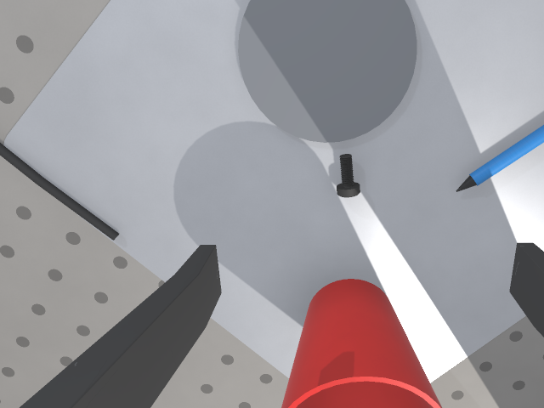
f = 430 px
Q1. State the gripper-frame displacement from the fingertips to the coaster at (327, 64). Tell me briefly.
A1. Roughly 16 millimeters left, 65 millimeters up and 129 millimeters forward.

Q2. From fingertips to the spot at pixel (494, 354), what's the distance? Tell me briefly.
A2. About 238 millimeters.

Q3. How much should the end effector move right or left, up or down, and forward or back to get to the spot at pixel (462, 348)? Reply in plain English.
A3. 90 millimeters right, 147 millimeters down and 139 millimeters forward to reach the spot at pixel (462, 348).

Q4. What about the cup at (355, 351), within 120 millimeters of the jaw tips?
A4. yes

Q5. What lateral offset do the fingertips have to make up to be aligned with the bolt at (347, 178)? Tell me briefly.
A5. Probably 3 millimeters left.

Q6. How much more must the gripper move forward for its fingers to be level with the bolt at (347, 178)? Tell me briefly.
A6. 124 millimeters in the pointing direction.

